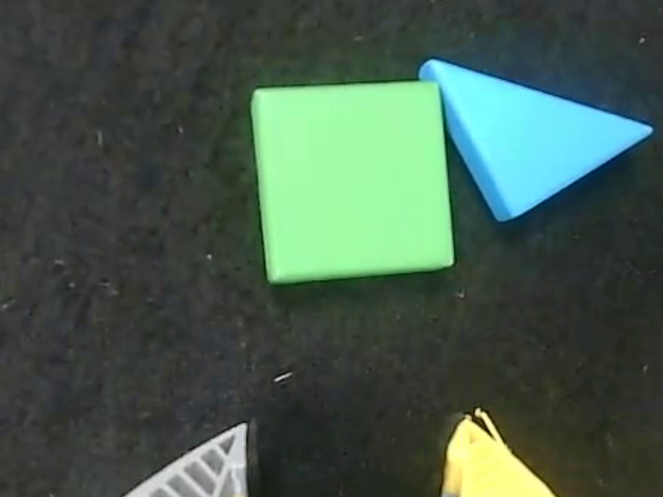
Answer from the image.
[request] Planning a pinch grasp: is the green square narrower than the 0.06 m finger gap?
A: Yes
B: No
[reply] A: Yes
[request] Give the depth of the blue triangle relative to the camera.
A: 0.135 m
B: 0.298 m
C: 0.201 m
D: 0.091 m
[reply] A: 0.135 m
